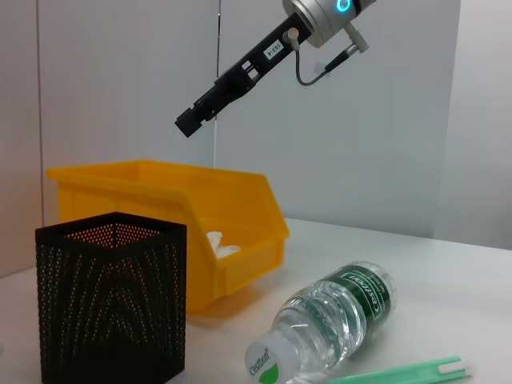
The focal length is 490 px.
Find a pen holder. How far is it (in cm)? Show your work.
Position in the image: (112, 304)
Opposite edges: (38, 298), (186, 298)
Apparent size = 186 - 38 = 148 px
True size ≈ 9.7 cm
Depth = focal length · true size / apparent size = 490 · 9.7 / 148 = 32.1 cm
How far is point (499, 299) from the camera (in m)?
0.530
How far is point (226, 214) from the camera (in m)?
0.547
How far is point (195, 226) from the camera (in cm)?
41.3
